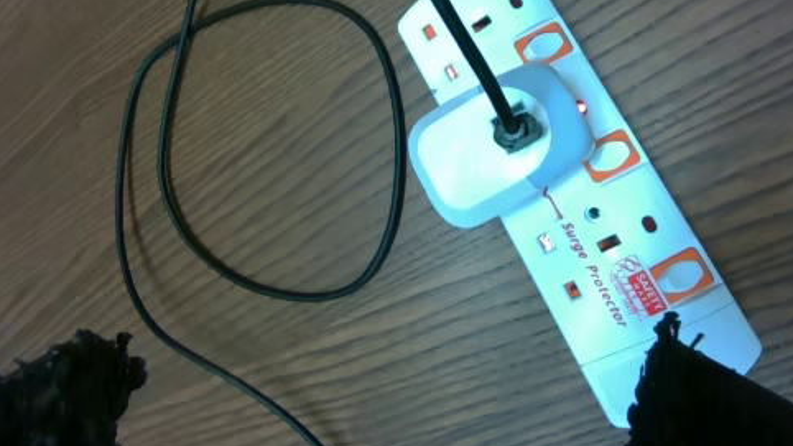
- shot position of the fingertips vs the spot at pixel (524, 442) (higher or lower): higher
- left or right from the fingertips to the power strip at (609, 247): right
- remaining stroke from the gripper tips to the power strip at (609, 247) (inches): 4
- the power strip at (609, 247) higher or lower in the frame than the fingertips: higher
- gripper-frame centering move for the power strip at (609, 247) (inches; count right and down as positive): [4, 2]
